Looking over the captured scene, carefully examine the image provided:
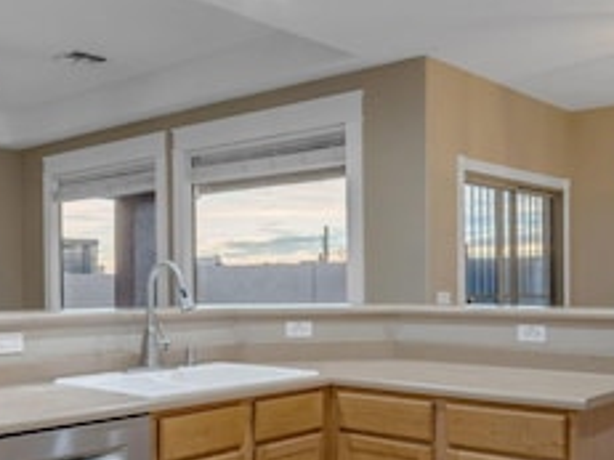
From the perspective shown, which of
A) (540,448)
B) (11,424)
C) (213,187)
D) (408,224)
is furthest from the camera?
(213,187)

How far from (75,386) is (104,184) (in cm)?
469

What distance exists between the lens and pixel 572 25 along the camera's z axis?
457 cm

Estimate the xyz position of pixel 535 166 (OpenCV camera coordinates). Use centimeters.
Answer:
(180, -49, 629)

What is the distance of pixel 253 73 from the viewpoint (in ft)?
18.1

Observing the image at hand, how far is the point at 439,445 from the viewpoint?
260cm

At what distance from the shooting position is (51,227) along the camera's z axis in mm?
7530

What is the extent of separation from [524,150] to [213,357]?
3767 millimetres

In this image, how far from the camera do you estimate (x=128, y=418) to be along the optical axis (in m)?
2.19

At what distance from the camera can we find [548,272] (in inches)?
260

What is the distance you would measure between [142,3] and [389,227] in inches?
81.7

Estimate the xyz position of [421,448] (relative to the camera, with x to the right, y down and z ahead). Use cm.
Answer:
(39, 77, 265)

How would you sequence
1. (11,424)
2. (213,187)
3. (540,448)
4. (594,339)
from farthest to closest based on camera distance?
(213,187)
(594,339)
(540,448)
(11,424)

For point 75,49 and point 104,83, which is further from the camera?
point 104,83

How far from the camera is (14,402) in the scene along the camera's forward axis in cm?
219

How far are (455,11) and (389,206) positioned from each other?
4.33 ft

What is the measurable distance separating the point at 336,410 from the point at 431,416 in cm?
41

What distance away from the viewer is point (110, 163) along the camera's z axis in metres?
6.84

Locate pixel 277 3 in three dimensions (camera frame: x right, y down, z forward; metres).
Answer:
(-0.17, -1.17, 4.09)

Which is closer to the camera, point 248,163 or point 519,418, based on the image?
point 519,418

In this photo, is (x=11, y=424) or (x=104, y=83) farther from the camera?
(x=104, y=83)

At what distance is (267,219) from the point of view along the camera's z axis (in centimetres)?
584

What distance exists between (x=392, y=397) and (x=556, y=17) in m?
2.67
